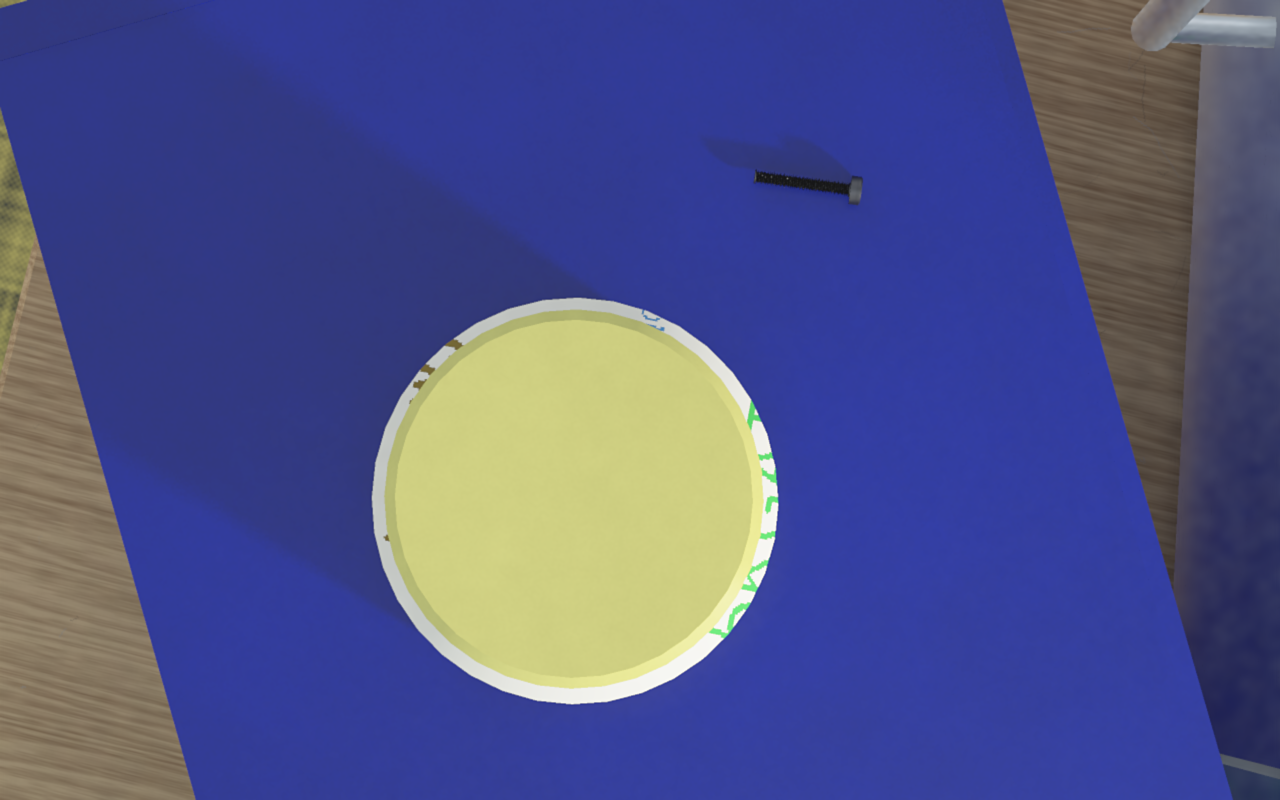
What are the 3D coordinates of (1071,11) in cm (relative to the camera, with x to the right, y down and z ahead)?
(12.4, -11.1, 171.0)

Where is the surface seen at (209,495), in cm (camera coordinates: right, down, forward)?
(-8.5, 1.9, 117.0)

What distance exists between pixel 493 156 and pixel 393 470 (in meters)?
0.121

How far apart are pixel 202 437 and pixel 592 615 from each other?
13.3 centimetres

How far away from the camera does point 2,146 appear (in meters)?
2.444

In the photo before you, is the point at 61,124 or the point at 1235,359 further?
the point at 1235,359

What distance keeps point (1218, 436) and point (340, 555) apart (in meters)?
0.475

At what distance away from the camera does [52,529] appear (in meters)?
1.705

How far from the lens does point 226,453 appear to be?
117.1 centimetres

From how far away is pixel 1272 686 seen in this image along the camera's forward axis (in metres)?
1.426

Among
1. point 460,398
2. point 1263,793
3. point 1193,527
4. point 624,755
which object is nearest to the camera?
point 460,398

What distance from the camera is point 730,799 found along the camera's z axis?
1168mm

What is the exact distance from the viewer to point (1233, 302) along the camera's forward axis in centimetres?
157.2

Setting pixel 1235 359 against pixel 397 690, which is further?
pixel 1235 359

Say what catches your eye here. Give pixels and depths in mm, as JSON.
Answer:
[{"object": "jar", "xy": [575, 500], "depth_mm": 1068}]

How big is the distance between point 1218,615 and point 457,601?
53.2cm

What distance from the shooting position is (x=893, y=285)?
1172mm

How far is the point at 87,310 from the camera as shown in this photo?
1172 millimetres
